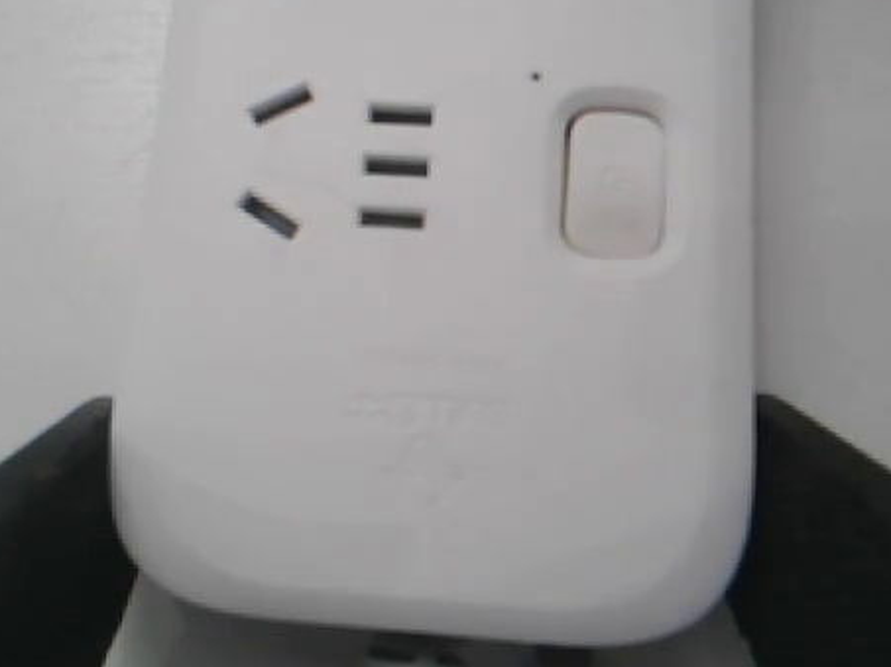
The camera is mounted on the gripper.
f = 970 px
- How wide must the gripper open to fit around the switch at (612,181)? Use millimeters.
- 11 millimeters.
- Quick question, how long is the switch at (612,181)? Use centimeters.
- 1.7 centimeters.
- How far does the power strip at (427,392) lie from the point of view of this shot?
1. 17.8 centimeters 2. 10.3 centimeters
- 2
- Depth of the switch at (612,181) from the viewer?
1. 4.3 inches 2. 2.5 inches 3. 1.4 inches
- 1
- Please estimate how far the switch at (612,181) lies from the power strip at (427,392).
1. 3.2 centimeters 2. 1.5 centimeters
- 1
